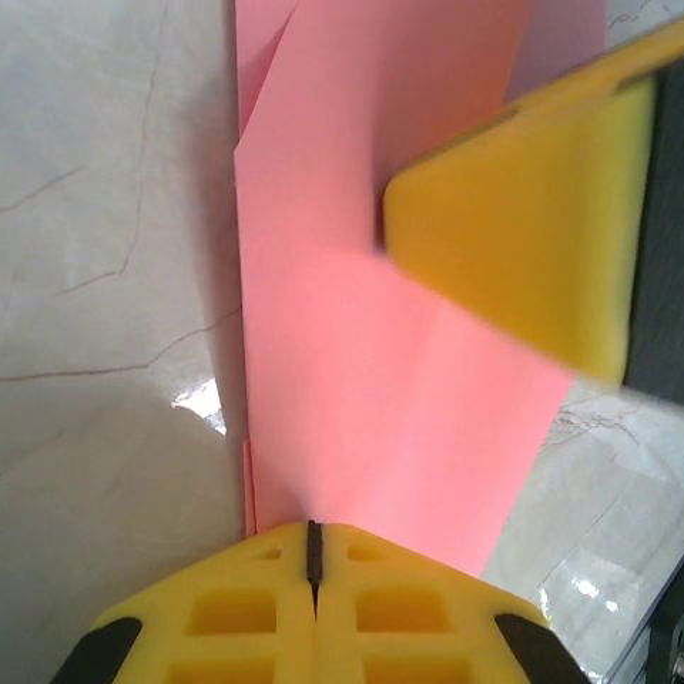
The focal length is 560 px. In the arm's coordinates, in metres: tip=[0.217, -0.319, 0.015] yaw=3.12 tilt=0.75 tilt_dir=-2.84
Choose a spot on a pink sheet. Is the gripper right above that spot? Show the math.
Pink sheet: pixel (398, 416)
Where the gripper would land: (303, 548)
Error right in the image ≈ 0.024 m
Error up in the image ≈ 0.018 m
Image right, in the arm's axes = (cos(yaw), sin(yaw)) = (cos(3.12), sin(3.12)) = (-1.000, 0.022)
Image up, in the arm's axes = (-sin(yaw), cos(yaw)) = (-0.022, -1.000)
Move = error right * image right + error up * image up = 0.024 * (-1.000, 0.022) + 0.018 * (-0.022, -1.000) = (-0.024, -0.017) m
Target = tip + move = (0.217, -0.319) + (-0.024, -0.017) = (0.193, -0.336) m
Length of the move = sqrt((-0.024)^2 + (-0.017)^2) = 0.029 m
Lined up (within 0.02 m)? 0.029 >= 0.02, so no
